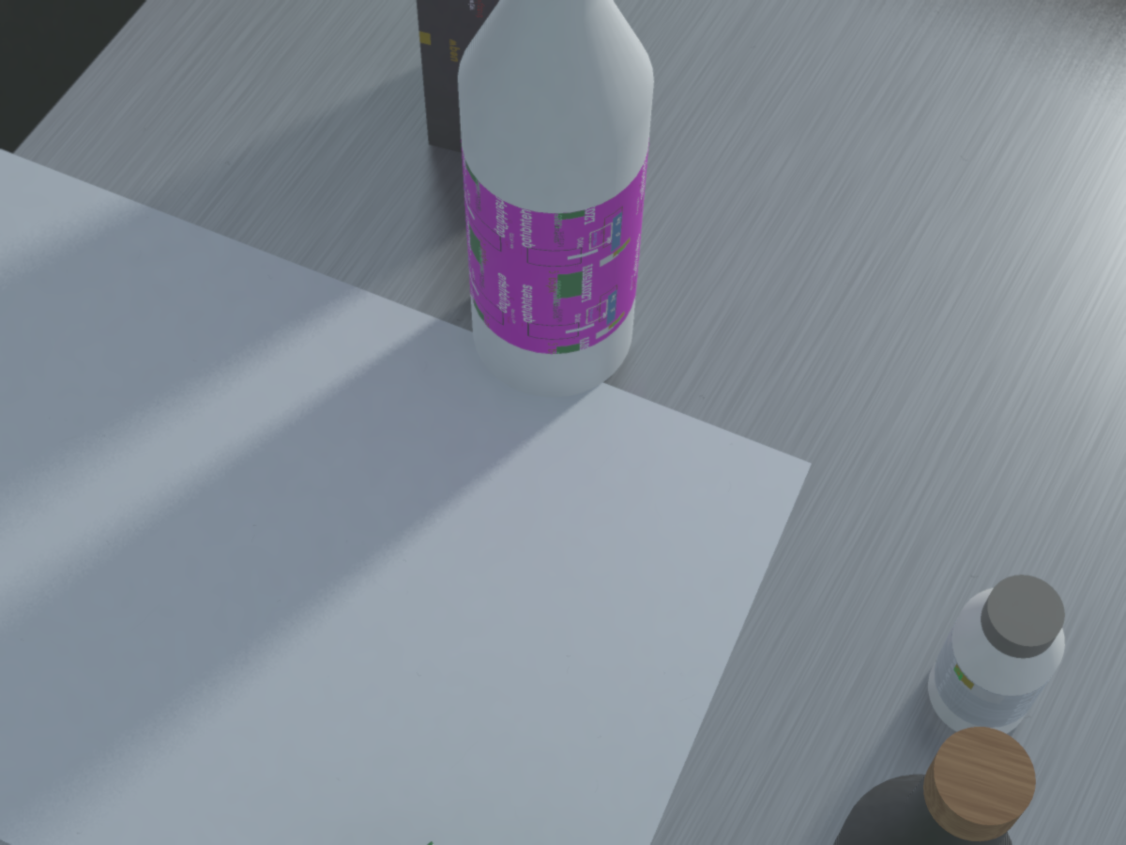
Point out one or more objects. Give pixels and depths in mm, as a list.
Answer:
- bottle [998, 655]: 739 mm

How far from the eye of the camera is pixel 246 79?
3.159 feet

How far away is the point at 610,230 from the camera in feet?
2.52

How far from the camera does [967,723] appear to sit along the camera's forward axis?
2.591 feet

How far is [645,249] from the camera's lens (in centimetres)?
91.7

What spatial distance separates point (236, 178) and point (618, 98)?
0.955 ft

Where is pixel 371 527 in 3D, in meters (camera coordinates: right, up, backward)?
(-0.086, -0.047, -0.843)

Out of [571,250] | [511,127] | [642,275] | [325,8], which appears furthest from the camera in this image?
[325,8]

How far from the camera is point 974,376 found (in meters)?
0.89

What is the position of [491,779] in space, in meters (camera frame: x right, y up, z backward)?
(-0.030, -0.150, -0.789)

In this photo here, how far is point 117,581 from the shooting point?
2.722 ft

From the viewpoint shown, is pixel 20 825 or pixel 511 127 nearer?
pixel 511 127

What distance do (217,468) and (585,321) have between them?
18.3 centimetres

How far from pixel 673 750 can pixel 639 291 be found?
0.753 feet

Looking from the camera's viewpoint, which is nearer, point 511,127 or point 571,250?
point 511,127

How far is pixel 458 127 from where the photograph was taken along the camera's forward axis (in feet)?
3.03

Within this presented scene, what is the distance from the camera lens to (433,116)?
3.025ft

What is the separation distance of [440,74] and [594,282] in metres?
0.16
